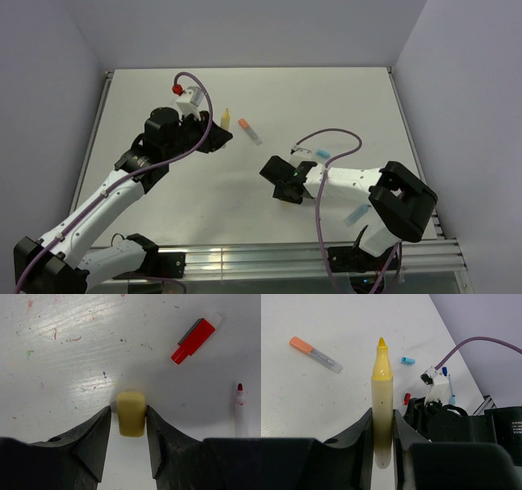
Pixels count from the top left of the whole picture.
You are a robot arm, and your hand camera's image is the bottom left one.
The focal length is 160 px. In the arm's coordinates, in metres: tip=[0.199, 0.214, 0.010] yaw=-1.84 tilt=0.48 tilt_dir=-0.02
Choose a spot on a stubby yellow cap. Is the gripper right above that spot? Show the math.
Stubby yellow cap: at (131, 414)
Where the gripper would land: (128, 411)
Error right in the image ≈ 0.004 m
Error up in the image ≈ 0.003 m
Image right, in the arm's axes = (cos(yaw), sin(yaw)) = (cos(-1.84), sin(-1.84)) = (-0.266, -0.964)
Image up, in the arm's axes = (-sin(yaw), cos(yaw)) = (0.964, -0.266)
Move = error right * image right + error up * image up = 0.004 * (-0.266, -0.964) + 0.003 * (0.964, -0.266) = (0.002, -0.005) m
New position = tip + move = (0.199, 0.214) + (0.002, -0.005) = (0.201, 0.209) m
Length of the move = sqrt(0.002^2 + (-0.005)^2) = 0.005 m
Lined up (within 0.02 m)? 0.005 < 0.02, so yes
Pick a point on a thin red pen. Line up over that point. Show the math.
Thin red pen: at (239, 410)
Where the gripper would land: (128, 411)
Error right in the image ≈ 0.098 m
Error up in the image ≈ 0.005 m
Image right, in the arm's axes = (cos(yaw), sin(yaw)) = (cos(-1.84), sin(-1.84)) = (-0.266, -0.964)
Image up, in the arm's axes = (-sin(yaw), cos(yaw)) = (0.964, -0.266)
Move = error right * image right + error up * image up = 0.098 * (-0.266, -0.964) + 0.005 * (0.964, -0.266) = (-0.021, -0.096) m
New position = tip + move = (0.199, 0.214) + (-0.021, -0.096) = (0.178, 0.118) m
Length of the move = sqrt((-0.021)^2 + (-0.096)^2) = 0.098 m
Lined up to begin with (within 0.02 m)? 0.098 >= 0.02, so no
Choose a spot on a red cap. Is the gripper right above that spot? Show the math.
Red cap: at (193, 341)
Where the gripper would land: (128, 411)
Error right in the image ≈ 0.049 m
Error up in the image ≈ 0.064 m
Image right, in the arm's axes = (cos(yaw), sin(yaw)) = (cos(-1.84), sin(-1.84)) = (-0.266, -0.964)
Image up, in the arm's axes = (-sin(yaw), cos(yaw)) = (0.964, -0.266)
Move = error right * image right + error up * image up = 0.049 * (-0.266, -0.964) + 0.064 * (0.964, -0.266) = (0.049, -0.064) m
New position = tip + move = (0.199, 0.214) + (0.049, -0.064) = (0.248, 0.150) m
Length of the move = sqrt(0.049^2 + (-0.064)^2) = 0.081 m
Lined up (within 0.02 m)? 0.081 >= 0.02, so no
